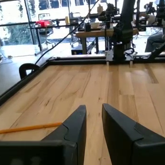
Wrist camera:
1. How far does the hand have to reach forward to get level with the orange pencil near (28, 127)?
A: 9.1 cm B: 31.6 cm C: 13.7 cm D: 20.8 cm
D
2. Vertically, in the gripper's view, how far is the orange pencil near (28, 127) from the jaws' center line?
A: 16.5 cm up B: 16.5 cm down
B
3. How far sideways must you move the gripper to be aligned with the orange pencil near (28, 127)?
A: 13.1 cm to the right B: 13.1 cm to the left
B
